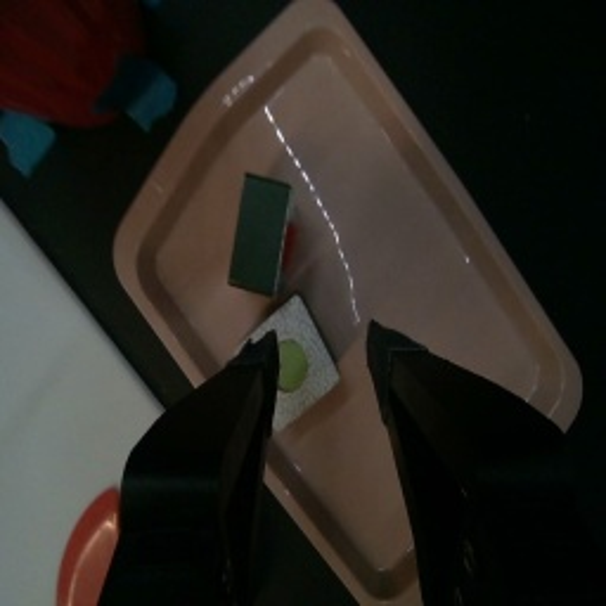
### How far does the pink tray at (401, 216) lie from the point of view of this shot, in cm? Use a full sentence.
The pink tray at (401, 216) appears at a camera distance of 18.5 centimetres.

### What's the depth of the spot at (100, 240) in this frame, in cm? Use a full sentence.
The spot at (100, 240) lies at roughly 18.2 centimetres from the camera.

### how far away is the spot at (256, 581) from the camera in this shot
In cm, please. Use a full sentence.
The spot at (256, 581) appears at a camera distance of 19.1 centimetres.

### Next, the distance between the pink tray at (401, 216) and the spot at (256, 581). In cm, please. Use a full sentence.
The direct distance between the pink tray at (401, 216) and the spot at (256, 581) works out to 15.9 centimetres.

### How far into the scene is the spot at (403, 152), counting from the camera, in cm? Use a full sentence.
From the lens, the spot at (403, 152) is about 18.3 centimetres away.

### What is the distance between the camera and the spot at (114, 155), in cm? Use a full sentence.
In camera coordinates, the spot at (114, 155) has a depth of 18.1 centimetres.

